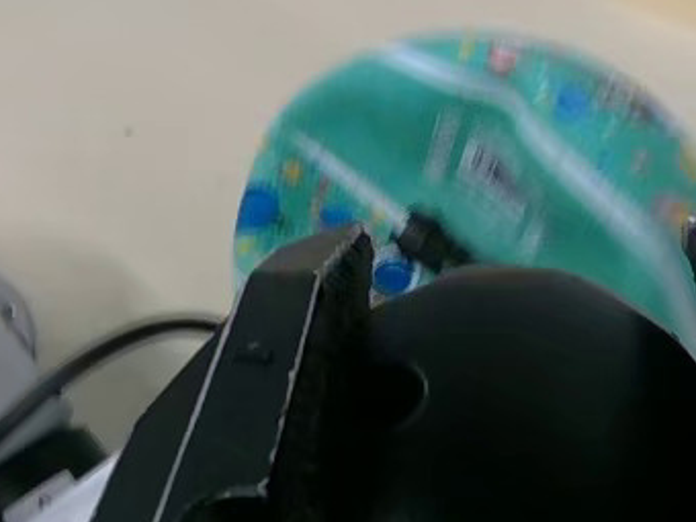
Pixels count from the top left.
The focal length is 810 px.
Operator: I'd like the distance from the camera to the spot at (635, 117). Give it in centimetres. No need to be exact.
Robot: 22
Operator: I'd like the distance from the camera to the spot at (363, 111). Give it in centimetres. No need to be exact.
Robot: 28
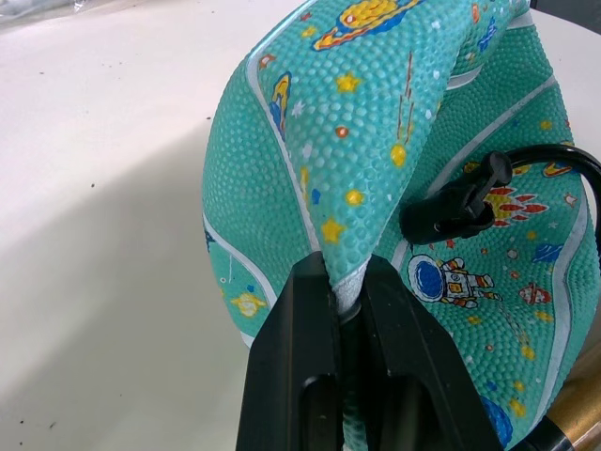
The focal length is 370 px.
Operator: I'd like the distance from the camera to the spot at (41, 318). Give it in centimetres. No need to be exact.
Robot: 19
Operator: I'd like the distance from the camera to the spot at (208, 182). Give it in centimetres. No need to be exact.
Robot: 12
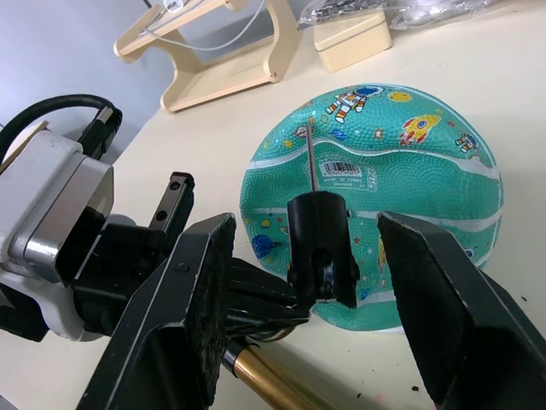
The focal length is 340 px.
Operator: I'd like the distance from the camera to the flattened ball at (375, 201). Give it in centimetres. No need to be exact.
Robot: 22
Operator: I'd like the distance from the camera to the spot at (344, 75). Give it in centimetres. No need to be exact.
Robot: 49
